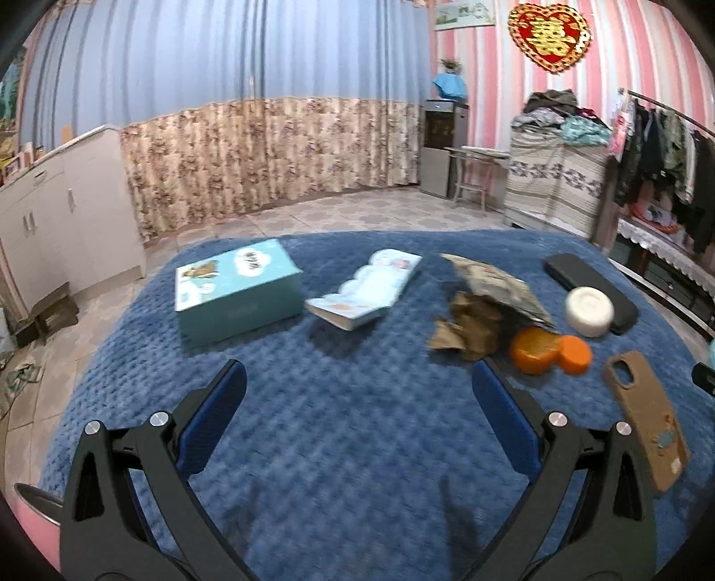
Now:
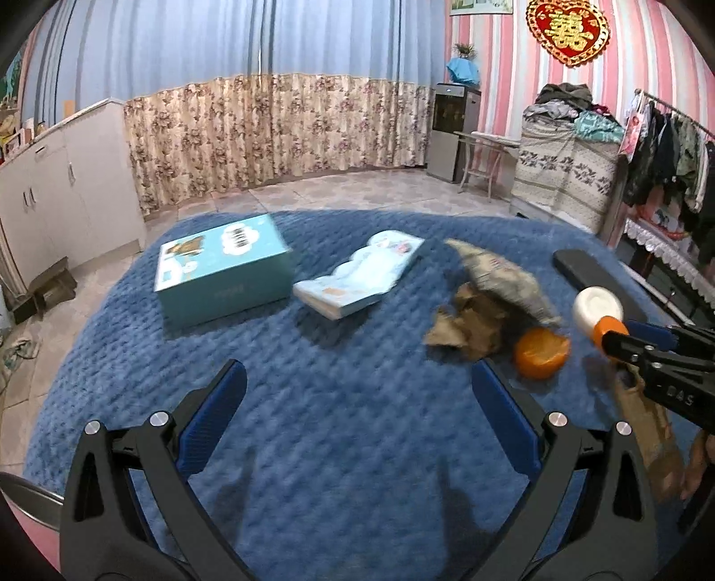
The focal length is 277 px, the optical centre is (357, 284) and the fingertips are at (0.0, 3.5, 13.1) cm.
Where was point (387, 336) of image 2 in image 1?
[392, 345]
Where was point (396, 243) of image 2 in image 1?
[395, 261]
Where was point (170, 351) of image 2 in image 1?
[191, 367]
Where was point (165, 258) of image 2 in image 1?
[181, 281]
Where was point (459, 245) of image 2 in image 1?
[453, 258]
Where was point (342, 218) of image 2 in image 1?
[343, 240]
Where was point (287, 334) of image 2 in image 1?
[301, 347]
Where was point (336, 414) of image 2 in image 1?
[351, 415]
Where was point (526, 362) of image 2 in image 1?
[522, 358]
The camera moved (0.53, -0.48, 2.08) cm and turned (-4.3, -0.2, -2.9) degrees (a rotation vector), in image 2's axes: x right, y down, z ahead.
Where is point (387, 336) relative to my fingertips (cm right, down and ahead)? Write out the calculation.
Same point in image 1: (392, 345)
Lens distortion: small
Without the rotation = (392, 345) rotated by (4.3, 0.2, 2.9) degrees = (390, 325)
Disparity in y = 325 − 336 = -11 px
Pixels from centre = 325 − 284 = 41 px
Depth = (focal length × move down − pixels from centre × move ahead) / disparity = (277 × (-0.48) − 41 × 2.08) / (-11) = (-132.96 − 85.28) / (-11) = -218.24 / (-11) = 19.8 cm
Right of the camera = (x − centre x) × depth / focal length = (387 − 357) × 19.8 / 277 = 2.1 cm
Down from the camera = (y − centre y) × depth / focal length = (336 − 284) × 19.8 / 277 = 3.7 cm
From the fingertips = (right, down, depth) − fingertips = (2.1, 3.7, 19.8) − (0.0, 3.5, 13.1) = (2.1, 0.2, 6.7) cm
If I closed now, would that point be between the fingertips? no
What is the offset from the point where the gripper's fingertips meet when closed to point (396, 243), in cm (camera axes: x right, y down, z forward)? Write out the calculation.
Same point in image 1: (395, 261)
Lens distortion: small
Without the rotation = (395, 261) rotated by (4.3, 0.2, 2.9) degrees = (398, 242)
Disparity in x = 398 − 396 = 2 px, too small to triangulate
Depth ≈ 27.7 cm
Right of the camera = (x − centre x) × depth / focal length = (396 − 357) × 27.7 / 277 = 3.9 cm
Down from the camera = (y − centre y) × depth / focal length = (243 − 284) × 27.7 / 277 = -4.1 cm
From the fingertips = (right, down, depth) − fingertips = (3.9, -4.1, 27.7) − (0.0, 3.5, 13.1) = (3.9, -7.6, 14.6) cm
If I closed now, would that point be between the fingertips? no
